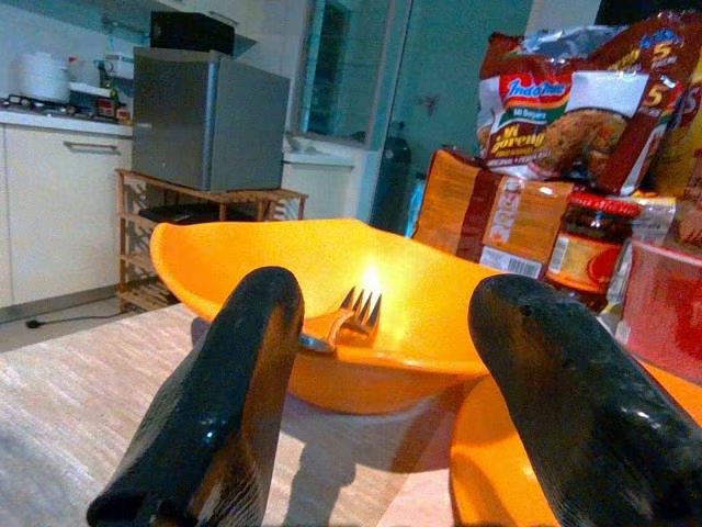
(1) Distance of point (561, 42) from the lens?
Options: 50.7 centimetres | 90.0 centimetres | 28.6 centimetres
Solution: 50.7 centimetres
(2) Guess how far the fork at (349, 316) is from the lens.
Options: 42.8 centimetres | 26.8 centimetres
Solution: 26.8 centimetres
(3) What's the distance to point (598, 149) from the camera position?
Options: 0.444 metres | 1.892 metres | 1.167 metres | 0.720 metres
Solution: 0.444 metres
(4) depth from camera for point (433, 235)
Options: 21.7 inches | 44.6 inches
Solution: 21.7 inches
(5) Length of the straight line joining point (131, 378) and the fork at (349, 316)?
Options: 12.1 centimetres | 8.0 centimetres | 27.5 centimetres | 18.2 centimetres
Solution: 12.1 centimetres
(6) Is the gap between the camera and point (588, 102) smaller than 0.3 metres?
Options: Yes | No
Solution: No
